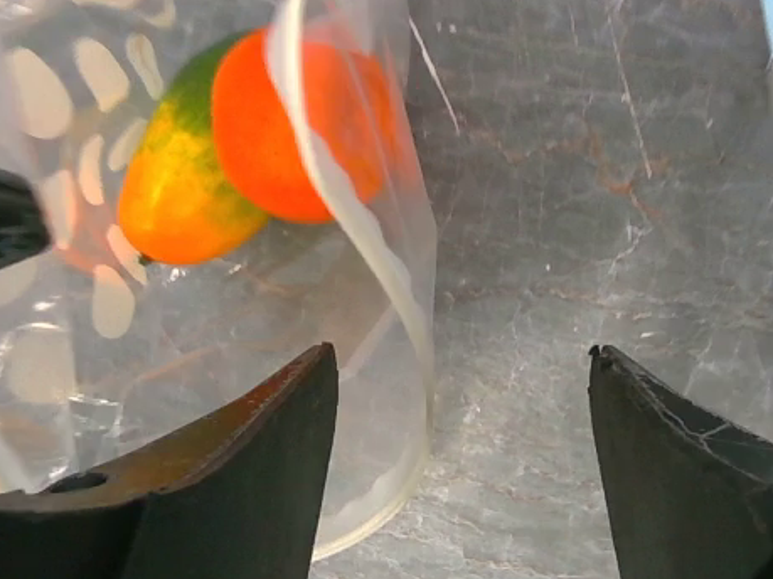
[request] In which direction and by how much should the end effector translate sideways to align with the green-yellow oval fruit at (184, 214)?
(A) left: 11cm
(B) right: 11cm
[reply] A
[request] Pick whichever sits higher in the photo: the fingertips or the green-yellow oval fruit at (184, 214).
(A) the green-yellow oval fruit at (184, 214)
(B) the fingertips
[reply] A
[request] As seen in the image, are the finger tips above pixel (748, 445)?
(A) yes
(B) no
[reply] A
